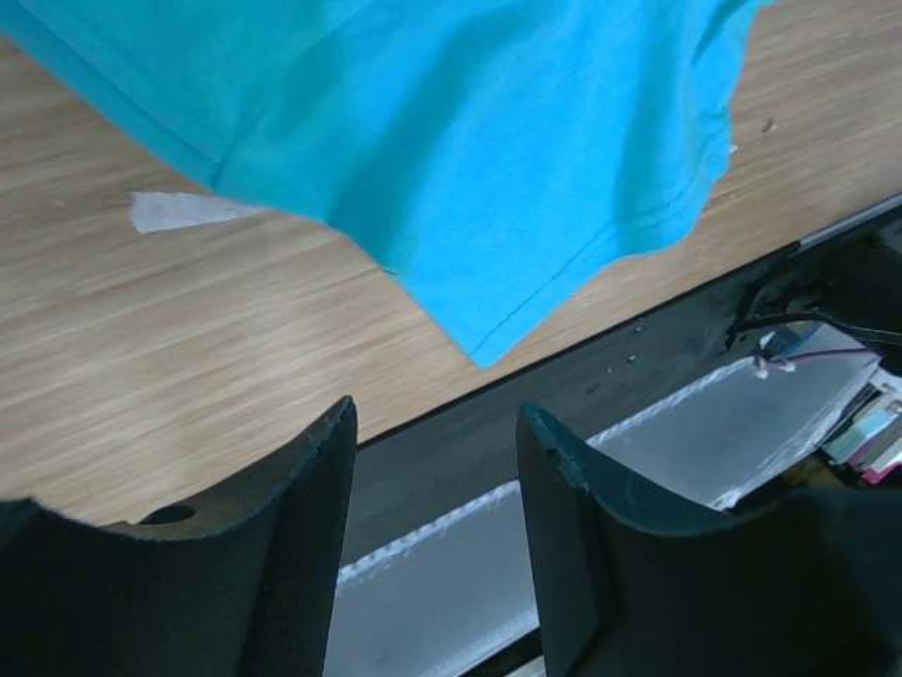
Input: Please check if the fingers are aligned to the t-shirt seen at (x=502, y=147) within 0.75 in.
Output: No.
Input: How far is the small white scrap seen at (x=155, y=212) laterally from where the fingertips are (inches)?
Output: Around 3.0 in to the left.
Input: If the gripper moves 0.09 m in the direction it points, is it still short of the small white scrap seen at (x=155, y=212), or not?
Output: No.
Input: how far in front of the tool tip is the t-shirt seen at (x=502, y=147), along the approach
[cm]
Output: Something like 9.0 cm.
